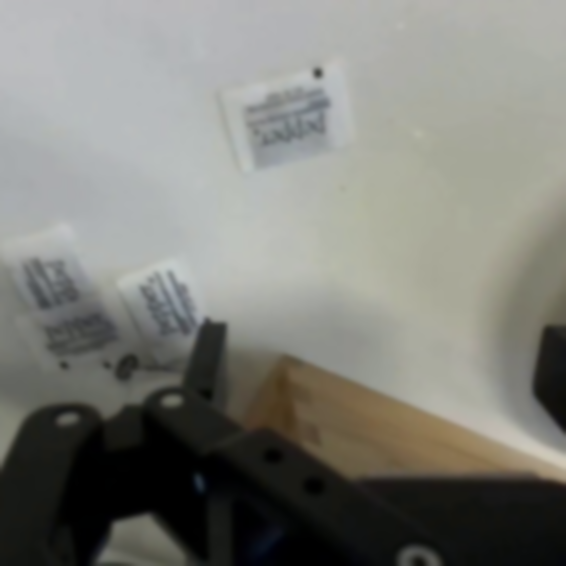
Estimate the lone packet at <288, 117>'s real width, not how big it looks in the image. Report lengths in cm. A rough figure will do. 3
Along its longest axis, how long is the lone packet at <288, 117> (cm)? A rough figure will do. 4
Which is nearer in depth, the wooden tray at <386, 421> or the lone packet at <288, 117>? lone packet
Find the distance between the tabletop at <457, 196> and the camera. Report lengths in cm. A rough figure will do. 20
